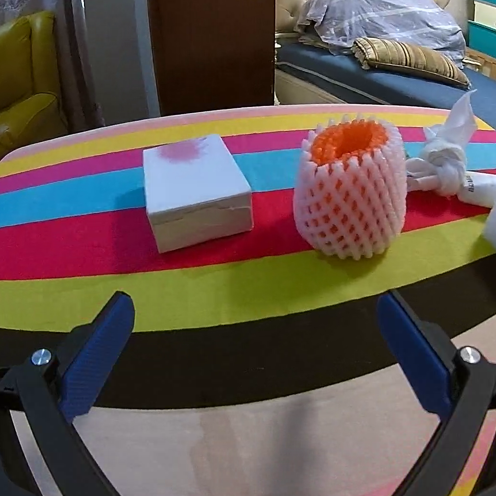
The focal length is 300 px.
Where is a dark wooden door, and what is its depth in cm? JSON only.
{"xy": [209, 2], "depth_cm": 49.4}
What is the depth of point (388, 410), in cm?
11.0
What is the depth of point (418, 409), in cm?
10.7
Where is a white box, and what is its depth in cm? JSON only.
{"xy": [195, 198], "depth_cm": 17.8}
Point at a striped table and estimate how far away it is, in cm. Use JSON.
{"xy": [209, 294], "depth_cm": 16.8}
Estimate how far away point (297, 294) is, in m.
0.17
